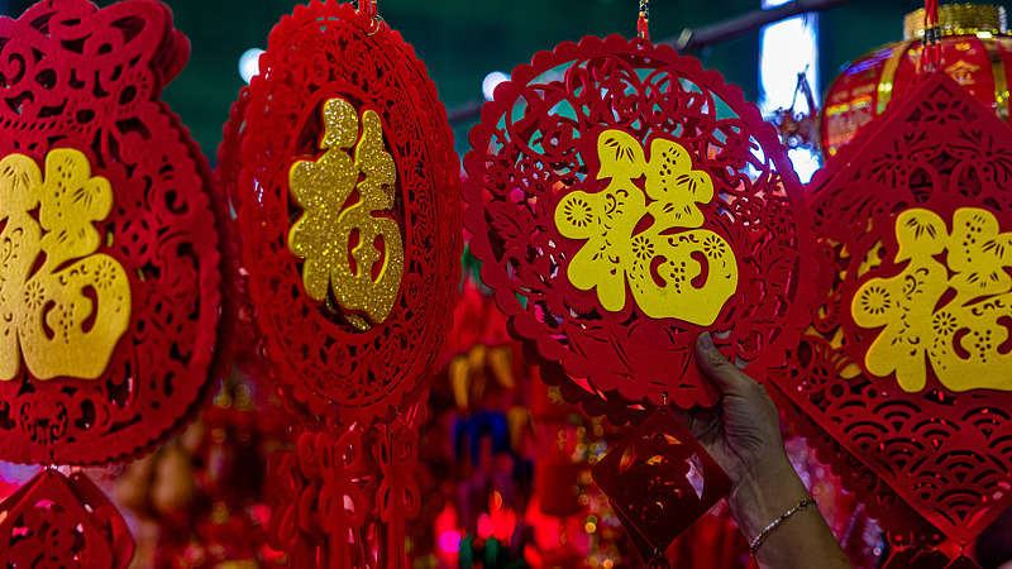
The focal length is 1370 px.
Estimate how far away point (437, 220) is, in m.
0.94
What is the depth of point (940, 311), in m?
1.03
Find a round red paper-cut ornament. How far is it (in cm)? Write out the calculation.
Location: (635, 221)
Opposite edges: (536, 55), (760, 377)
Apparent size = sqrt((760 - 536)^2 + (377 - 55)^2) = 392 px
True size ≈ 27.3 cm
Depth = focal length * true size / apparent size = 1370 * 27.3 / 392 = 95.4 cm
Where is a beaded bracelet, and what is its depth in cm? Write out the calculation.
Location: (778, 522)
Opposite edges: (749, 548), (811, 497)
Apparent size = sqrt((811 - 749)^2 + (548 - 497)^2) = 80 px
True size ≈ 5.9 cm
Depth = focal length * true size / apparent size = 1370 * 5.9 / 80 = 101.0 cm
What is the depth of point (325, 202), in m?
0.83
